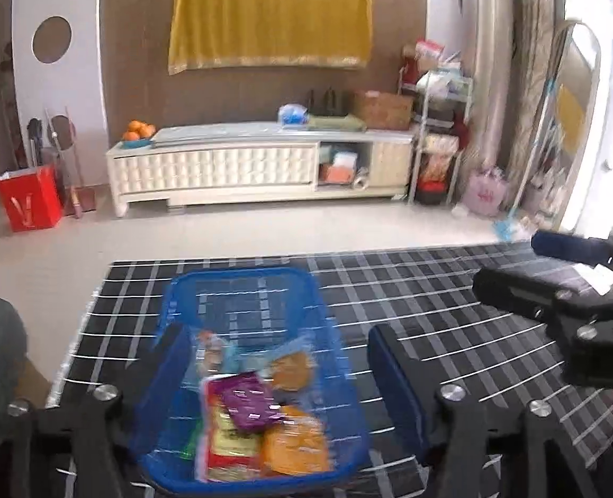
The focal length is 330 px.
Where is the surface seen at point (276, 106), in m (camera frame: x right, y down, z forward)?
(-0.168, -0.856, 1.816)

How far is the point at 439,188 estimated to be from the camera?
6.195ft

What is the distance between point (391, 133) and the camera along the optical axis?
175.4 centimetres

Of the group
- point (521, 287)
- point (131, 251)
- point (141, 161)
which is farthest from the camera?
point (141, 161)

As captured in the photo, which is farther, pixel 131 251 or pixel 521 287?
pixel 131 251

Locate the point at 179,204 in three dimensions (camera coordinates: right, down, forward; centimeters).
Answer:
(-68.7, -24.5, 166.1)

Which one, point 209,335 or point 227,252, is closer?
point 209,335

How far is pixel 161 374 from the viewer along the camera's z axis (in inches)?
3.55

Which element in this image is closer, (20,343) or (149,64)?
(20,343)

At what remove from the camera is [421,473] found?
11.35 inches

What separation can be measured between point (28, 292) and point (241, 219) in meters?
1.12

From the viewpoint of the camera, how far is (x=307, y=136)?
1.63 metres

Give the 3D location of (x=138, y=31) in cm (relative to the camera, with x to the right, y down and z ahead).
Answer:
(-94.1, -126.7, 137.9)

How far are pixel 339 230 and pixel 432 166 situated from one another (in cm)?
75.2

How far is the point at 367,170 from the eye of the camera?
182.7cm

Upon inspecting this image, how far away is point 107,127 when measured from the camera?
5.313ft

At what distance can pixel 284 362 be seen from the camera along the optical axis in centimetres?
36.7

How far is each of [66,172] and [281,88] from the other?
1474 mm

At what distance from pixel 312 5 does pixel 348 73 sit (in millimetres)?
493

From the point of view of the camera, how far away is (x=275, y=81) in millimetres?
1728

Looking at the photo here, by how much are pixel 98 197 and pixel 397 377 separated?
7.165ft

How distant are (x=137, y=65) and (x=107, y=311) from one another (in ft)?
5.59

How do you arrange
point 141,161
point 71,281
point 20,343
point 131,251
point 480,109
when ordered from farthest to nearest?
point 480,109 > point 141,161 > point 131,251 > point 71,281 > point 20,343
